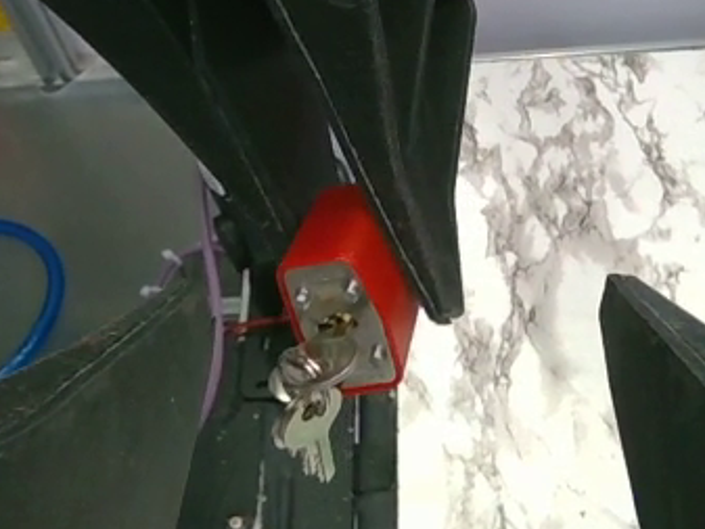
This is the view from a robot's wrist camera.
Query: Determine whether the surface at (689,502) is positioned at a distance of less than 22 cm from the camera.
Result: yes
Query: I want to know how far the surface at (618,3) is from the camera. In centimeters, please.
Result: 76.4
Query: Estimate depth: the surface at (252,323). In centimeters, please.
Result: 63.4
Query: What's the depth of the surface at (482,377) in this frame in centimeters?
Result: 59.0
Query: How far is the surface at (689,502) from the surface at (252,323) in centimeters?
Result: 54.8
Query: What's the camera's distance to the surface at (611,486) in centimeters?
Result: 53.4
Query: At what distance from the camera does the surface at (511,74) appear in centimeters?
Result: 75.5
